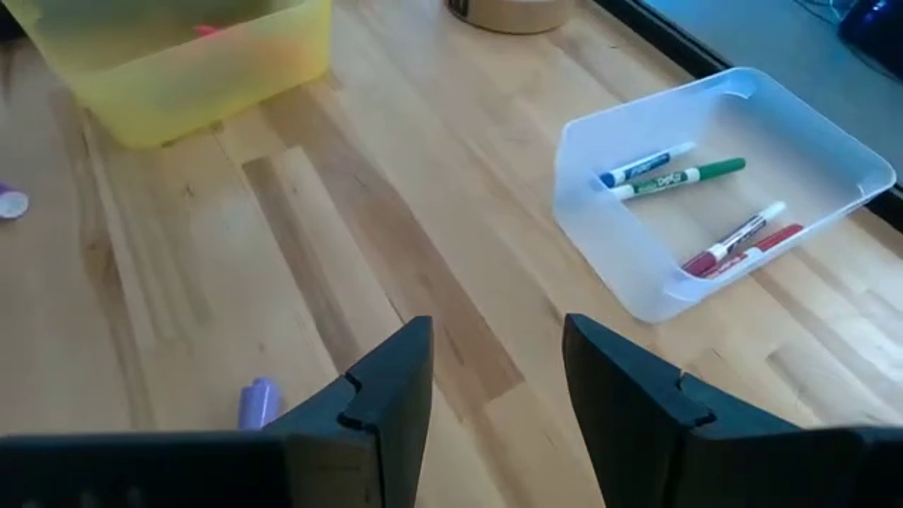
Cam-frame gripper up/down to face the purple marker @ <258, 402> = down
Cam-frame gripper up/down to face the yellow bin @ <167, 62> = up
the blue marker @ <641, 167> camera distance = 34.0cm
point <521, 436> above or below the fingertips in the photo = below
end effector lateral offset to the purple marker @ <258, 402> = 10.9cm left
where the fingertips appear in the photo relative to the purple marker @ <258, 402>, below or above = above
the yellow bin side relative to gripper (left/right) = left
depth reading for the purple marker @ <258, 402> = 22.0cm
